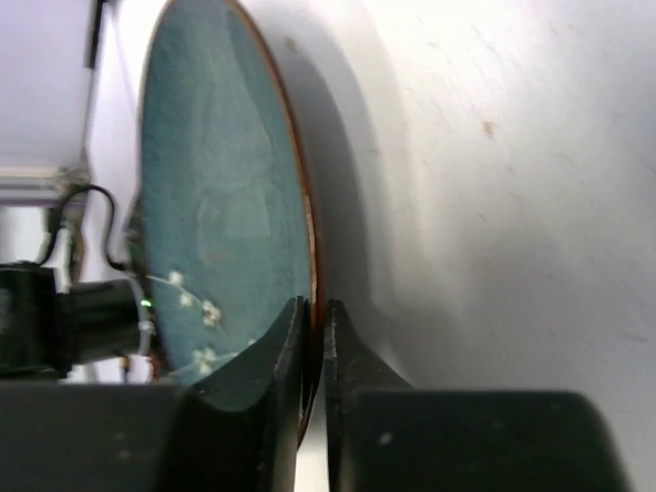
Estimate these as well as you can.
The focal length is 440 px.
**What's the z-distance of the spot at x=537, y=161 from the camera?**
Close to 10.0 centimetres.

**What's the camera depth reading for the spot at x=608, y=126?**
I'd say 8.7 centimetres.

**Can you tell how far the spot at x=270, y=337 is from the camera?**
That's 10.5 centimetres.

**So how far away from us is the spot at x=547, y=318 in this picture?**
I'd estimate 9.9 centimetres.

